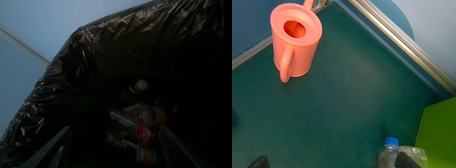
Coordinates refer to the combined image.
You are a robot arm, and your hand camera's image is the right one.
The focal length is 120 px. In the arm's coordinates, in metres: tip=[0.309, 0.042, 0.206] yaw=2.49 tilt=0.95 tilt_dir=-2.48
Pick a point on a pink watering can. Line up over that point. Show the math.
Pink watering can: pixel (295, 42)
Going straight down, the gripper lands at: (297, 152)
Offset right in the picture: about -0.035 m
Offset up in the picture: about 0.160 m
Picture right, in the arm's axes = (cos(yaw), sin(yaw)) = (cos(2.49), sin(2.49)) = (-0.795, 0.606)
Picture up, in the arm's axes = (-sin(yaw), cos(yaw)) = (-0.606, -0.795)
Move = offset right * picture right + offset up * picture up = -0.035 * (-0.795, 0.606) + 0.160 * (-0.606, -0.795) = (-0.069, -0.148) m
Goal = tip + move = (0.309, 0.042) + (-0.069, -0.148) = (0.240, -0.106) m
Distance to move = sqrt((-0.069)^2 + (-0.148)^2) = 0.163 m
Lined up before the move (within 0.02 m)? 0.163 >= 0.02, so no
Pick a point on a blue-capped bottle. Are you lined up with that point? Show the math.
Blue-capped bottle: pixel (387, 160)
Going straight down, the gripper lands at: (297, 152)
Offset right in the picture: about 0.199 m
Offset up in the picture: about -0.017 m
Picture right, in the arm's axes = (cos(yaw), sin(yaw)) = (cos(2.49), sin(2.49)) = (-0.795, 0.606)
Picture up, in the arm's axes = (-sin(yaw), cos(yaw)) = (-0.606, -0.795)
Move = offset right * picture right + offset up * picture up = 0.199 * (-0.795, 0.606) + (-0.017) * (-0.606, -0.795) = (-0.148, 0.134) m
Goal = tip + move = (0.309, 0.042) + (-0.148, 0.134) = (0.161, 0.176) m
Distance to move = sqrt((-0.148)^2 + 0.134^2) = 0.200 m
Lined up (within 0.02 m)? 0.200 >= 0.02, so no
